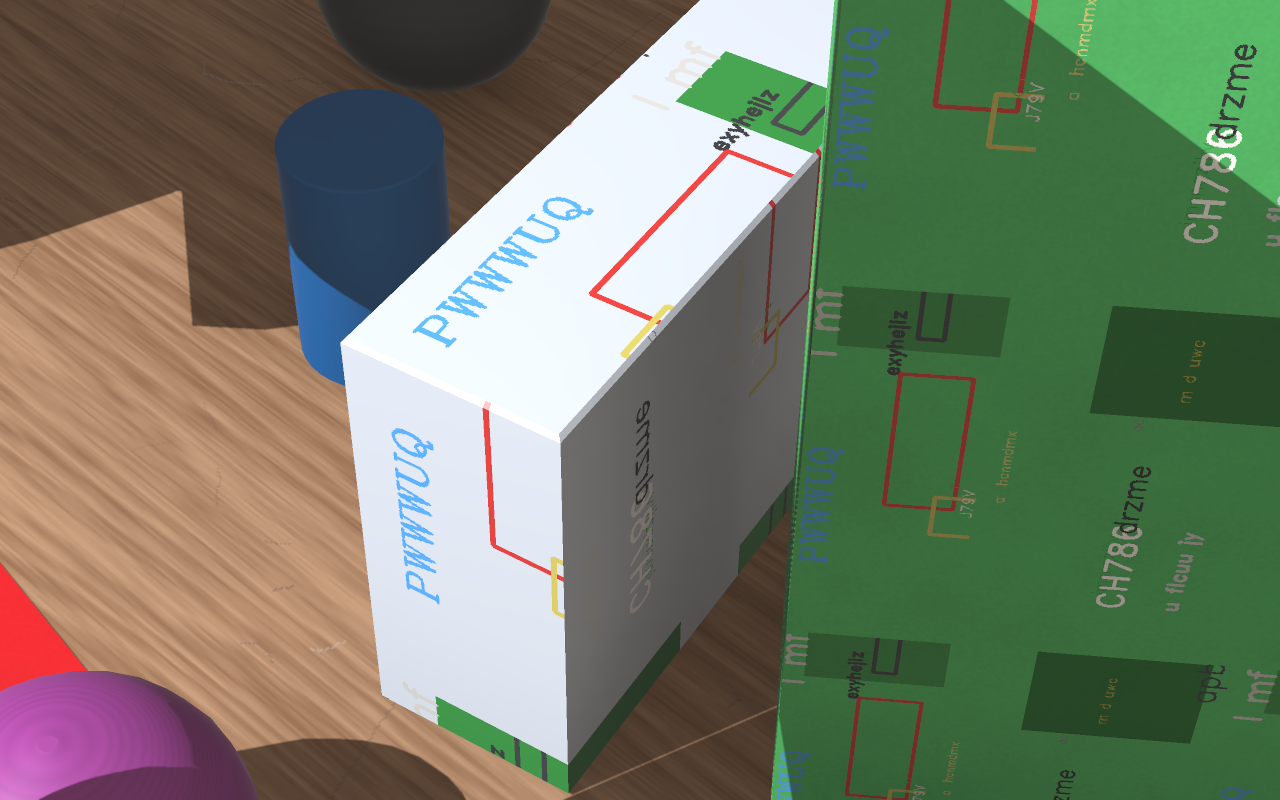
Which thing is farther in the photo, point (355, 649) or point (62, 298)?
point (62, 298)

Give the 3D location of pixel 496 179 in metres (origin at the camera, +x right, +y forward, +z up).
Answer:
(-0.033, 0.509, 0.051)

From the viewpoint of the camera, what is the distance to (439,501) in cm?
35.2

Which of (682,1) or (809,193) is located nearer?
(809,193)

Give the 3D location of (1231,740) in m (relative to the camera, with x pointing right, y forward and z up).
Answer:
(0.095, 0.353, -0.055)

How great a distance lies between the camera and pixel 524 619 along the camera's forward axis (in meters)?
0.360

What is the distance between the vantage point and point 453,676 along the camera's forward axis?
384 mm

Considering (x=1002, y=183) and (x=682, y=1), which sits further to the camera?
(x=682, y=1)

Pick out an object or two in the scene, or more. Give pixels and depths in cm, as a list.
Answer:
- box (596,393): 33.2 cm

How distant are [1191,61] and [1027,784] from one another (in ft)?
0.481

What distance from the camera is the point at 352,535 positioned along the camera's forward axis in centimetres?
43.1

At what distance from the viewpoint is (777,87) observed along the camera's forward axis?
386 millimetres

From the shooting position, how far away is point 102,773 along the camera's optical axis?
323mm

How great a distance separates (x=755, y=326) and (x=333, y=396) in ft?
0.380

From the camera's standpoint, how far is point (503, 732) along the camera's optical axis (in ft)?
1.267

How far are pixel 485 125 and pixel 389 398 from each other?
0.632 feet

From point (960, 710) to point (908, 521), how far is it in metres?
0.045

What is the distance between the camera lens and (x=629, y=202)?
36.3 centimetres
